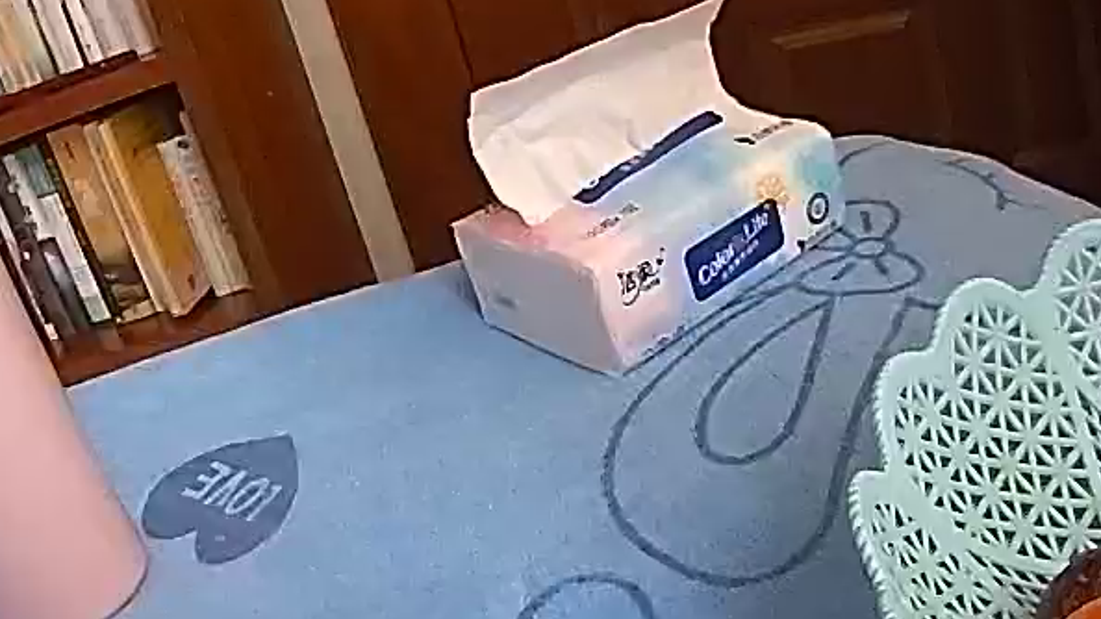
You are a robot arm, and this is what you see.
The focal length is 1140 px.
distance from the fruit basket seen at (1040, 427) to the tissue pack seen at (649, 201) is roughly 0.18 m
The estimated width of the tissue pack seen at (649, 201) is 0.15 m.
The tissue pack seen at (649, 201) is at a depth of 0.40 m.
